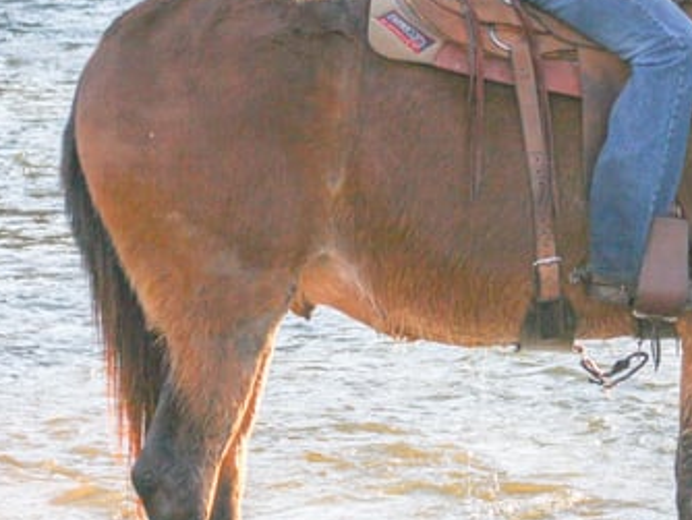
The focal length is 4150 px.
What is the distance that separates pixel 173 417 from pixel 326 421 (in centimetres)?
505

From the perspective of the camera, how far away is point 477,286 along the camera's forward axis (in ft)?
35.8

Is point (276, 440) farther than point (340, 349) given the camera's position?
No

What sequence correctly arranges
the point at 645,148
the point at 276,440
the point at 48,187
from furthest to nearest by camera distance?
1. the point at 48,187
2. the point at 276,440
3. the point at 645,148

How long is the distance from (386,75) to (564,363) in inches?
272

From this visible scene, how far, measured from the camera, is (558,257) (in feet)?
35.5

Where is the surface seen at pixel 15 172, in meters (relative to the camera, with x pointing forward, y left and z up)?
(25.21, 2.00, 0.53)

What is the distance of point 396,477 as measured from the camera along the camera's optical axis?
47.2 ft

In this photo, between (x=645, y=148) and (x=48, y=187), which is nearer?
(x=645, y=148)

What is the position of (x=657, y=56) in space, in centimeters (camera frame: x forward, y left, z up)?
(1052, -79, 52)

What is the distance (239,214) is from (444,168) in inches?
22.9

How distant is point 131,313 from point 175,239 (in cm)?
51

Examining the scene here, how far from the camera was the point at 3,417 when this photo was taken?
15694mm

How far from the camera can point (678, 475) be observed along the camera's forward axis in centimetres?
1106

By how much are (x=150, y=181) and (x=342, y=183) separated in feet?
1.66

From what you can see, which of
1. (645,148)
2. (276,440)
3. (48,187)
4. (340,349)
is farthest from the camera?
(48,187)

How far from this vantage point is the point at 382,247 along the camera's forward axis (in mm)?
10851

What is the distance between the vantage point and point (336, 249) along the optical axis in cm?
1083

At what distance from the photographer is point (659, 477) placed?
14.3 meters

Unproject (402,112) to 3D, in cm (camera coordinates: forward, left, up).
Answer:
(1076, -15, 38)

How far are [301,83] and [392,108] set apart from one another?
0.84ft

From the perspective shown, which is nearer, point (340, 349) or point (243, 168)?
point (243, 168)

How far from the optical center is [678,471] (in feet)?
36.3
